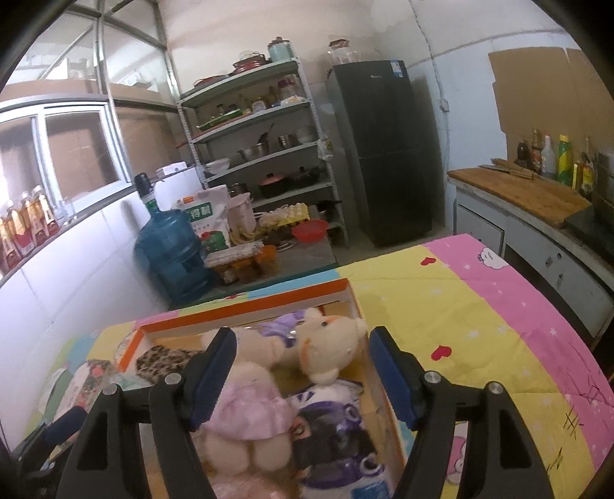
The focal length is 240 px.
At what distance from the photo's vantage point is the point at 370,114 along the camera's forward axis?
4.374 feet

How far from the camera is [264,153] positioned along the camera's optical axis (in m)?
1.735

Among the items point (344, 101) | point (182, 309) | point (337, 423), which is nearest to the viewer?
point (337, 423)

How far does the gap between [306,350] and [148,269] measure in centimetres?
101.5

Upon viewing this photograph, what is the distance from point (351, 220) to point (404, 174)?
0.724 m

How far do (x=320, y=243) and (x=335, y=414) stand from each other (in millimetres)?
949

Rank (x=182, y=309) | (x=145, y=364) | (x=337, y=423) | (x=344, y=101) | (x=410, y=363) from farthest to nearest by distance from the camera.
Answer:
(x=344, y=101) → (x=182, y=309) → (x=145, y=364) → (x=337, y=423) → (x=410, y=363)

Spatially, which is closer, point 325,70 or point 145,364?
point 145,364

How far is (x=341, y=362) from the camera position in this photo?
0.509 feet

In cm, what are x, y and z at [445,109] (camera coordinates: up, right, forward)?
(113.0, 100.1, 116.3)

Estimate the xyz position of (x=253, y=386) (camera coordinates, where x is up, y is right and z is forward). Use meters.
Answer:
(-0.070, -0.030, 0.125)

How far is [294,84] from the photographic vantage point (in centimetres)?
155.6

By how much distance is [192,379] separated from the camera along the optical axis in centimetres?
7.3

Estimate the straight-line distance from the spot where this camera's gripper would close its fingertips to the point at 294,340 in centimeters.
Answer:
5.1

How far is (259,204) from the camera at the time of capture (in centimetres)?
170.6

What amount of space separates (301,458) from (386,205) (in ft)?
5.911

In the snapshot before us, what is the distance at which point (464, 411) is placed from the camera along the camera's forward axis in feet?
0.193

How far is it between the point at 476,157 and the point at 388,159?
0.655m

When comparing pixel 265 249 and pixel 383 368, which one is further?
pixel 265 249

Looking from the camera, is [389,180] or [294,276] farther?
[389,180]

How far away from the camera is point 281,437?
0.109m

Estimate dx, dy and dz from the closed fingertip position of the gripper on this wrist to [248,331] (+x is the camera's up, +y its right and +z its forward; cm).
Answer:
(-0.9, -4.2, 3.5)

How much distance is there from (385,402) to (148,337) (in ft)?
1.038

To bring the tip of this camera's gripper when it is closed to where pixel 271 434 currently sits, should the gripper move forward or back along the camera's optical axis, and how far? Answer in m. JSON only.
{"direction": "back", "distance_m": 0.024}

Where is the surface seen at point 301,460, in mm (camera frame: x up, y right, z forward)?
(-109, -2, 101)

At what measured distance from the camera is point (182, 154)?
1.631m

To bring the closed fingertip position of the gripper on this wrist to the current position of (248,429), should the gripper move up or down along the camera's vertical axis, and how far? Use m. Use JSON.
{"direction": "down", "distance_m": 0.050}
